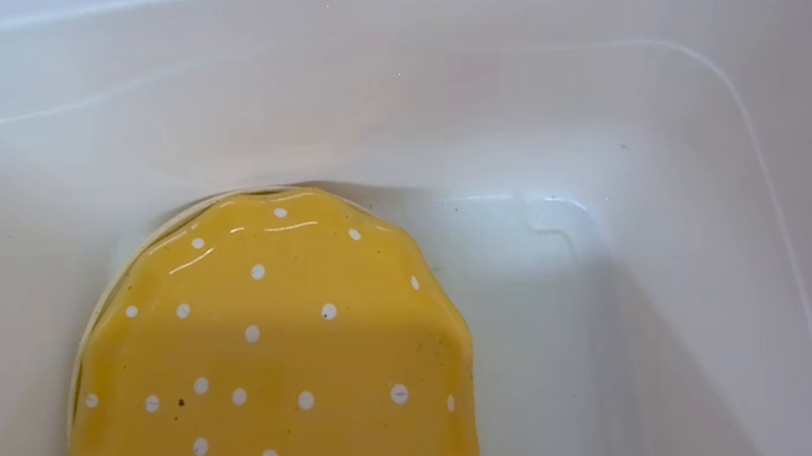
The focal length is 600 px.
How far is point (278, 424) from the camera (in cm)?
27.8
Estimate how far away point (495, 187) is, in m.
0.321
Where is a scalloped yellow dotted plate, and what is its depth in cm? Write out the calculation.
Position in the image: (275, 444)
Opposite edges: (69, 444), (474, 419)
Size in the image = √((474 - 69)² + (444 - 419)²) = 406 px
Actual size ≈ 19.1 cm
Distance from the camera = focal length × actual size / size in the image = 600 × 19.1 / 406 = 28.2 cm
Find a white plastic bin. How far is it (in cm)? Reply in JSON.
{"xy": [635, 94], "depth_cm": 23.3}
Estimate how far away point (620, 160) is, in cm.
27.1
